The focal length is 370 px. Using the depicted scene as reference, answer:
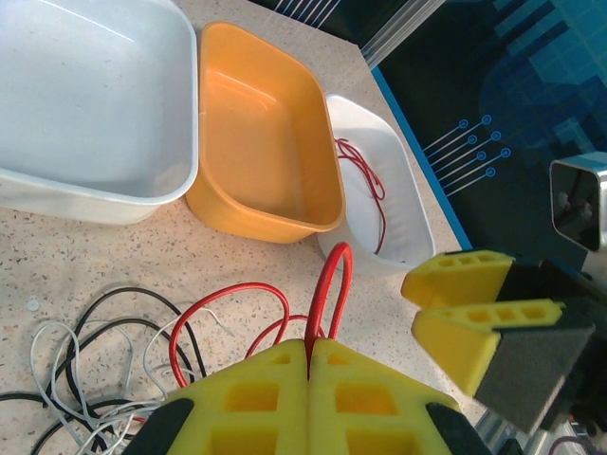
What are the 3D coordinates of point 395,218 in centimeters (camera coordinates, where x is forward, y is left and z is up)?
(53.2, -13.2, 1.2)

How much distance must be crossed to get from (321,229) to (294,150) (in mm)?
162

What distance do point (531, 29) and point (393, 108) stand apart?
0.901 feet

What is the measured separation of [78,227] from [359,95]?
0.555 m

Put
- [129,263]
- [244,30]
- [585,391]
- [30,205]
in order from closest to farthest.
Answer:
1. [585,391]
2. [30,205]
3. [129,263]
4. [244,30]

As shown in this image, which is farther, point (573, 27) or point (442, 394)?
point (573, 27)

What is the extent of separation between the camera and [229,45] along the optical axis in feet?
1.380

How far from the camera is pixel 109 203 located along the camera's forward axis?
0.242 m

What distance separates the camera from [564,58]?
0.601 meters

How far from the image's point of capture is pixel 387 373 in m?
0.072

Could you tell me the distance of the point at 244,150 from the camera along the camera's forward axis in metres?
0.423

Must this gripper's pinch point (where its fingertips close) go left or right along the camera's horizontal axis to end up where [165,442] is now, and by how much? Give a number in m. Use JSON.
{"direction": "left", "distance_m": 0.021}

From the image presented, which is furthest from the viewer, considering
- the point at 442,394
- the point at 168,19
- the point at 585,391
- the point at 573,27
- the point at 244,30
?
the point at 573,27

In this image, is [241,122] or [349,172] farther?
[349,172]

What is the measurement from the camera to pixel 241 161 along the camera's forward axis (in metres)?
0.412

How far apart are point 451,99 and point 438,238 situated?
11.73 inches

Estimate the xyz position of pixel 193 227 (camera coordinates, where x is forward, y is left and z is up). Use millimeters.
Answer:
(342, 102, 0)

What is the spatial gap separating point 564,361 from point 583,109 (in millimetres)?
611

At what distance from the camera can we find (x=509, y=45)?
2.141 feet

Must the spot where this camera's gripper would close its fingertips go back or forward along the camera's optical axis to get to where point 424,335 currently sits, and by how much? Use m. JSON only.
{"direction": "forward", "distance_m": 0.085}

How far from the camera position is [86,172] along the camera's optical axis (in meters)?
0.298

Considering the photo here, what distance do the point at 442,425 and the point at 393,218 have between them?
492 mm

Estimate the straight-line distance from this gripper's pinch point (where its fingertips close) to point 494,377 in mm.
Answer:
109

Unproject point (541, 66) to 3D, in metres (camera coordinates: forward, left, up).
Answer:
(0.624, -0.406, 0.274)

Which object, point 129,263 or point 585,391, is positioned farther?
point 129,263

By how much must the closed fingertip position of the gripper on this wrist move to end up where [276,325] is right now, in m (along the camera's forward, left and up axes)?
(0.256, 0.027, -0.059)

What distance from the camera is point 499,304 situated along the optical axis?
0.174 metres
